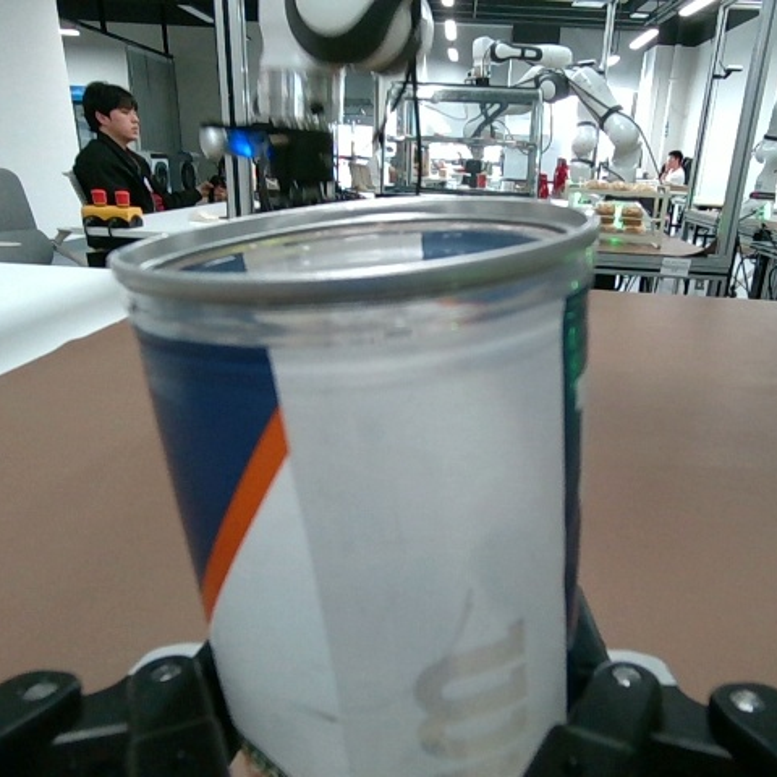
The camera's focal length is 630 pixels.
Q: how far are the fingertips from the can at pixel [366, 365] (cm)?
About 11 cm.
